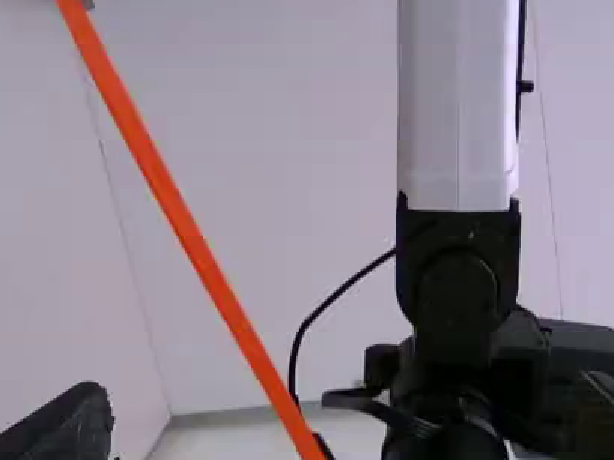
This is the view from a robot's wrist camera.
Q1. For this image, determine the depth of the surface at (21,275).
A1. 64.5 cm

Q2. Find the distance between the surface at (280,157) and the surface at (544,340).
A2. 55.5 cm

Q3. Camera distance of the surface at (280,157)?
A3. 80.2 cm

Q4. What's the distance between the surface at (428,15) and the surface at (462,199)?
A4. 8.2 cm

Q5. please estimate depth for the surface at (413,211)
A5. 26.7 cm

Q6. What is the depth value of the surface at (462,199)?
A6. 26.3 cm

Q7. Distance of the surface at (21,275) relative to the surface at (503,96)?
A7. 56.3 cm

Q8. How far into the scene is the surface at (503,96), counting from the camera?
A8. 25.3 cm

